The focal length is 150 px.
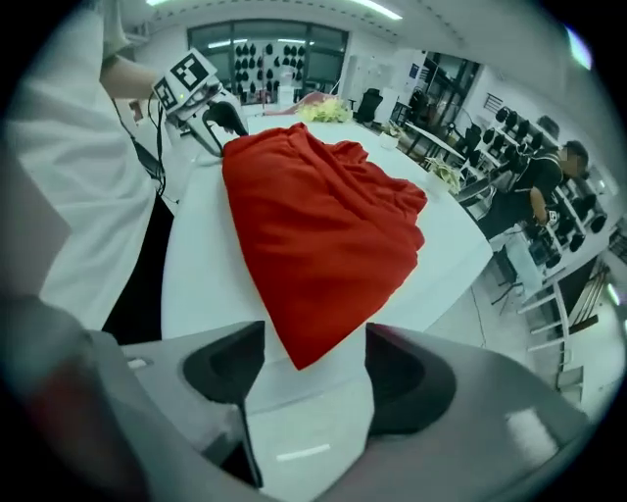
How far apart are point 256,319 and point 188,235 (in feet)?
0.455

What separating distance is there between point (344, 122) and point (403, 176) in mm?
399

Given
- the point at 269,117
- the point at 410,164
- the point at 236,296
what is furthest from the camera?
the point at 269,117

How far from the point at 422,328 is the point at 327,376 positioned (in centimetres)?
11.5

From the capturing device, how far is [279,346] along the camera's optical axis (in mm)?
113

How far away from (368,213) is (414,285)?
0.105 metres

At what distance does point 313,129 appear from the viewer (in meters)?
0.400

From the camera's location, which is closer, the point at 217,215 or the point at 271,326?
the point at 271,326

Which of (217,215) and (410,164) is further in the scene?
(410,164)

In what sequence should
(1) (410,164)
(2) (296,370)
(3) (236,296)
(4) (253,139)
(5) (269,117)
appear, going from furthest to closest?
(5) (269,117) → (1) (410,164) → (4) (253,139) → (3) (236,296) → (2) (296,370)

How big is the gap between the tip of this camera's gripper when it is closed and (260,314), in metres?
0.045

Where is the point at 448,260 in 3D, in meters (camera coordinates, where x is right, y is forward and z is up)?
(0.212, 0.185, -0.013)

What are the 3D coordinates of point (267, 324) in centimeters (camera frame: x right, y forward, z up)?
(-4.0, 12.1, -6.4)

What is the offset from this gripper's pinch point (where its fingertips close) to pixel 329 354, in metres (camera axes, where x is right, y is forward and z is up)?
(0.021, 0.006, -0.035)

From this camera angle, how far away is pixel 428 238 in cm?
20.2

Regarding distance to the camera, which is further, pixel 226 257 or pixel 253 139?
pixel 253 139

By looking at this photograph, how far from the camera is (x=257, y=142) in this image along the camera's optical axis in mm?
225

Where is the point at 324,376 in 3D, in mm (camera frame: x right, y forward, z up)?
(10, 103, -105)

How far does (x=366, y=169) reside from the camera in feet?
0.752

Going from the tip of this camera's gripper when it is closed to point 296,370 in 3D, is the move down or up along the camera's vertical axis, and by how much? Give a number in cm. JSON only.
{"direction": "down", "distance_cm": 4.6}

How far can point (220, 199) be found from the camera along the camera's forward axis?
0.194 m

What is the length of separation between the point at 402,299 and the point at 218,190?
0.976ft

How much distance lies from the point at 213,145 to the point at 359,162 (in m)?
0.277

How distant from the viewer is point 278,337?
0.382 ft

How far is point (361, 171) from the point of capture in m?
0.228

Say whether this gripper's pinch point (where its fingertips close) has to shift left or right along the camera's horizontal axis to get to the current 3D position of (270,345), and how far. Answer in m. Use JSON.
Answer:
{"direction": "left", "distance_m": 0.029}

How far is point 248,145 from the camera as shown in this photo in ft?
0.718
